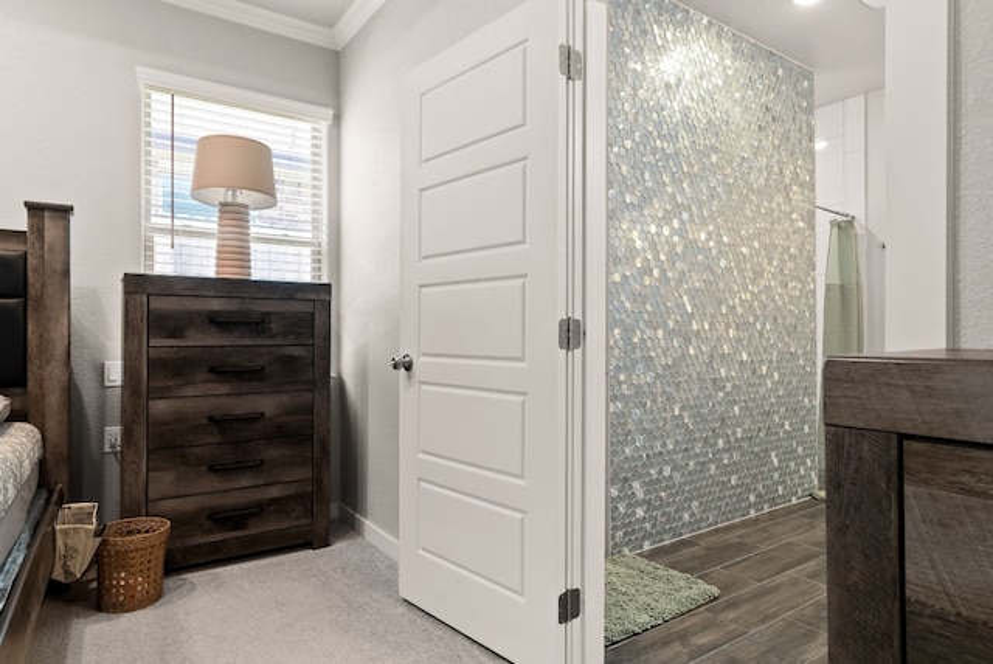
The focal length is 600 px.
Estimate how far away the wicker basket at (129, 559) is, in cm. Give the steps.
Endpoints: (133, 517), (133, 611)
Real size ~ 34.1 cm
Size in the image = 611 - 517 = 94 px
Distance from the camera = focal length * real size / size in the image = 600 * 34.1 / 94 = 217.7 cm
